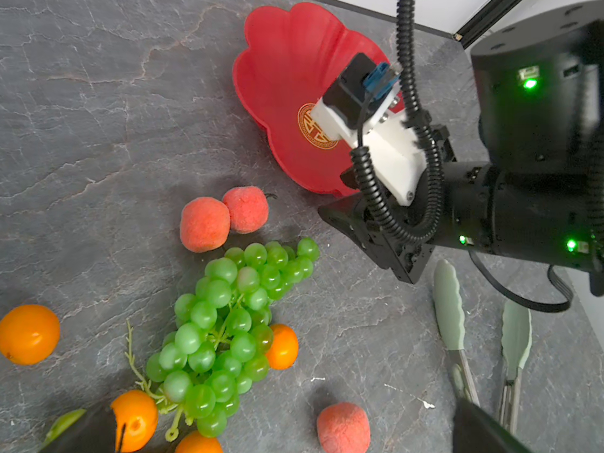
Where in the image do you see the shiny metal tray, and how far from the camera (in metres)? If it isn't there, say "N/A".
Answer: N/A
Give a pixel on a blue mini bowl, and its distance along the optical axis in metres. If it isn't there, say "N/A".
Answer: N/A
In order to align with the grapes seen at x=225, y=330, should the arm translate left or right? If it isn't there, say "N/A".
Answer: Left
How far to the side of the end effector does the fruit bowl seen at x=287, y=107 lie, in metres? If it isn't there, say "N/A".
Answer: Right 0.007 m
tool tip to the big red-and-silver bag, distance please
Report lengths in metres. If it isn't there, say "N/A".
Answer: N/A
